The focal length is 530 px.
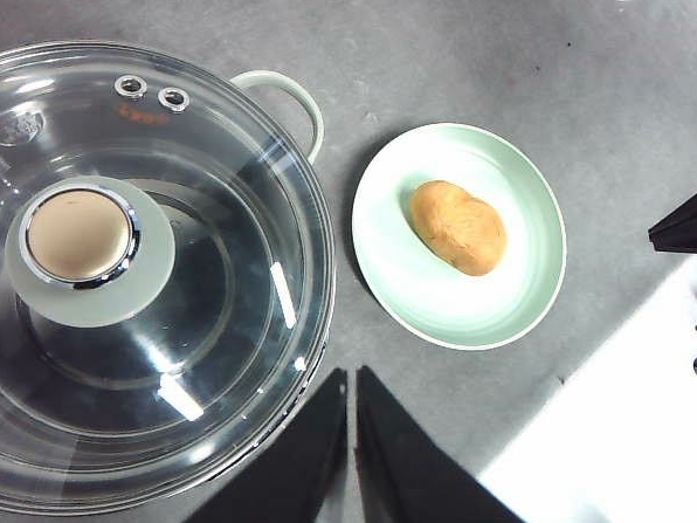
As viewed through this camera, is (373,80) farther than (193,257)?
Yes

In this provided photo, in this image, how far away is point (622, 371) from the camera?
0.502 meters

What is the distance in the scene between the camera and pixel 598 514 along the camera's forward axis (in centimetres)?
46.5

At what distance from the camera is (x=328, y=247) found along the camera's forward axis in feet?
1.018

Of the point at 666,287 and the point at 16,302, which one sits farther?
the point at 666,287

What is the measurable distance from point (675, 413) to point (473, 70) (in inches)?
15.24

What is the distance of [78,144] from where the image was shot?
0.342 meters

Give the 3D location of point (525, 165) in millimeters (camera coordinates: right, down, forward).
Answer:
(168, -91, 502)

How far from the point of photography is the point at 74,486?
0.862 ft

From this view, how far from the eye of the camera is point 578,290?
1.675ft

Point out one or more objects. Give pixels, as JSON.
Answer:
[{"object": "knobbed glass lid", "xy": [123, 291]}]

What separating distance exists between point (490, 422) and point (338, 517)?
39.1 cm

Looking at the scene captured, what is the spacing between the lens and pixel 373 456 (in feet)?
0.290

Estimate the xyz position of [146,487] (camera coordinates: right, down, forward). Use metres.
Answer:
(-0.098, 0.110, 0.264)

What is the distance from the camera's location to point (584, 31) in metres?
0.581

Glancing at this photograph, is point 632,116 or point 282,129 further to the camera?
point 632,116

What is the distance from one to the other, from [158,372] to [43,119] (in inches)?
6.83

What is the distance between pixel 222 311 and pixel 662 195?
0.470m
